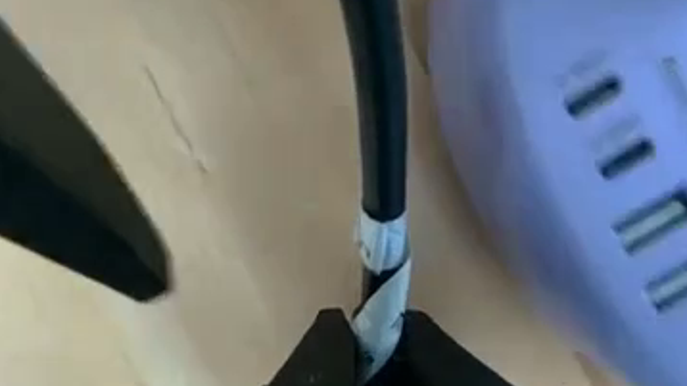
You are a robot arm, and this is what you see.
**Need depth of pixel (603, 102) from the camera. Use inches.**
~3.8 inches

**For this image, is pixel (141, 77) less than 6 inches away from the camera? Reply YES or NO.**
YES

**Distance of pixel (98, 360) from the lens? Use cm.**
~11.4 centimetres

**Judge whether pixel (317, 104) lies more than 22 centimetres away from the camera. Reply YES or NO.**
NO

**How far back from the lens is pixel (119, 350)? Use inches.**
~4.5 inches

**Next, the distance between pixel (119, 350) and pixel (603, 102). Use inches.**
~3.7 inches

